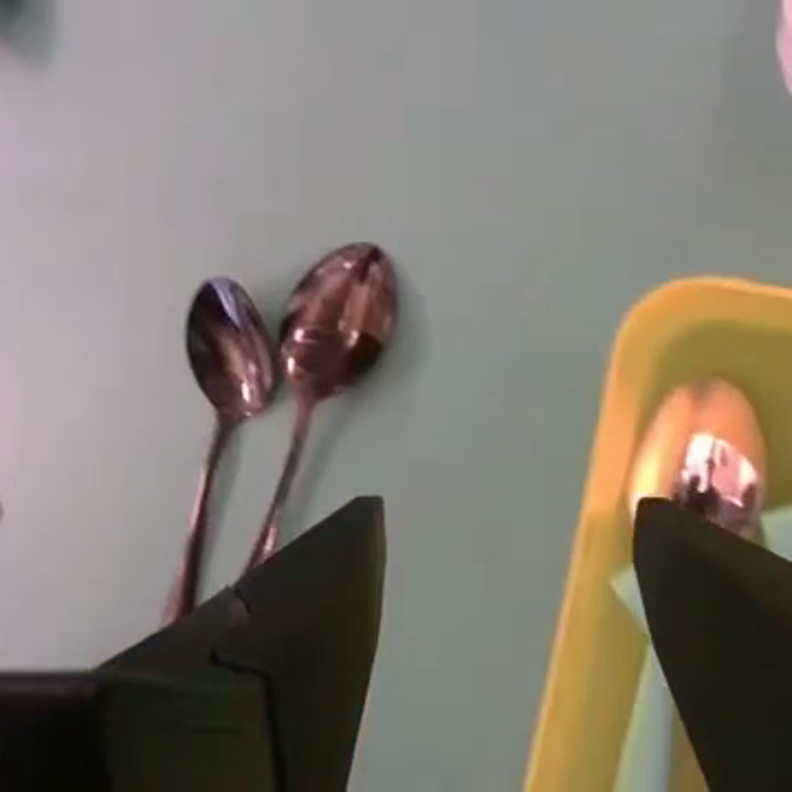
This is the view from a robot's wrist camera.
[request] Is the spoon near (339, 315) beyond where the jaws end up after a 31 centimeters advance along their pointing direction? Return a boolean.
[reply] false
[request] Where does the spoon near (339, 315) sit laterally compared with the fingertips? A rough figure will do. Tell me briefly.
[reply] The lateral offset of the spoon near (339, 315) from the gripper fingertips is 5 centimeters left.
